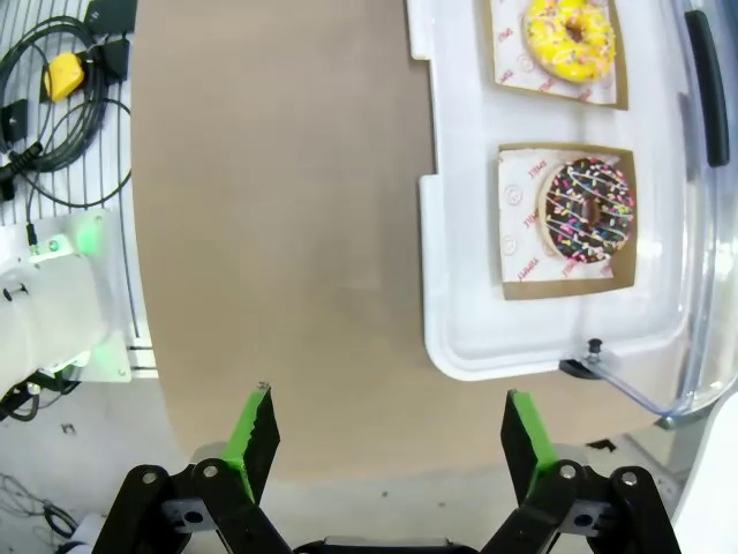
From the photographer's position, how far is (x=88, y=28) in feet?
1.288

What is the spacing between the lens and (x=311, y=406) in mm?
389

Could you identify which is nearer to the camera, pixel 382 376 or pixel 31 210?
pixel 382 376

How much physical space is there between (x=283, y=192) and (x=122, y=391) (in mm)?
1396

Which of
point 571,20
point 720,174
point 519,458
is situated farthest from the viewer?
point 720,174

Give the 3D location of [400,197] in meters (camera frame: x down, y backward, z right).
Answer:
(-0.078, -0.353, 0.026)

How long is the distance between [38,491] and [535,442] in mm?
2336

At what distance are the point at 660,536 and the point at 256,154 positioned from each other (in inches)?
14.13

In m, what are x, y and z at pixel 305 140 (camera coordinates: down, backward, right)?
(-0.126, -0.337, -0.055)

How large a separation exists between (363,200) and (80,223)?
0.400 m

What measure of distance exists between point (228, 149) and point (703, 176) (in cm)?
48.2

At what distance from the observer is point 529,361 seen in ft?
1.215

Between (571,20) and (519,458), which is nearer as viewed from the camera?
(519,458)

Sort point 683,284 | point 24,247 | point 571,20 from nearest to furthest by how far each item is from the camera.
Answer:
point 571,20 → point 683,284 → point 24,247

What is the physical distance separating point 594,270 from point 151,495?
1.269 ft

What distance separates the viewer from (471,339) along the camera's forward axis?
0.373 metres

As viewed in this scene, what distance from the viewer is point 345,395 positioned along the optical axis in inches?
15.32

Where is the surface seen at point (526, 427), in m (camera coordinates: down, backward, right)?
(0.041, -0.113, 0.046)

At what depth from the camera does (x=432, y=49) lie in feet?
0.995

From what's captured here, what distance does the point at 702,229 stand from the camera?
35.0 centimetres

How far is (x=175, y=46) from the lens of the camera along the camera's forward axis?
0.308 meters

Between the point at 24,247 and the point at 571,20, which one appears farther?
the point at 24,247

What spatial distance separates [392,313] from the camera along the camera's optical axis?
37.4 centimetres
